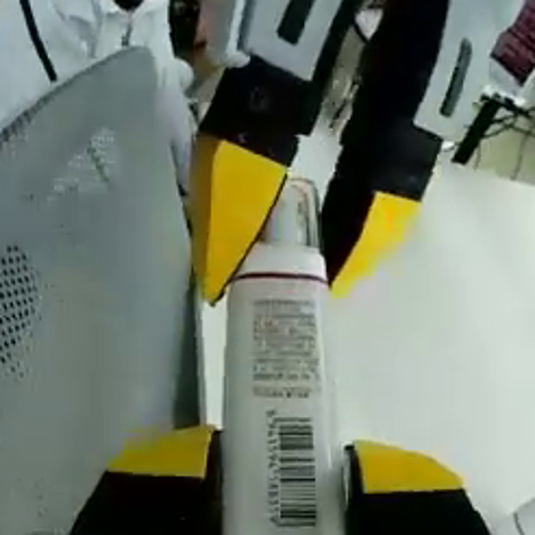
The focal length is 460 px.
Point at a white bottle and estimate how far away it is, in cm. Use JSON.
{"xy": [285, 527], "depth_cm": 8.5}
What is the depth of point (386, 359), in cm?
34.9
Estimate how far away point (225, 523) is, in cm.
8.7
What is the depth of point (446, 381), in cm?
35.0
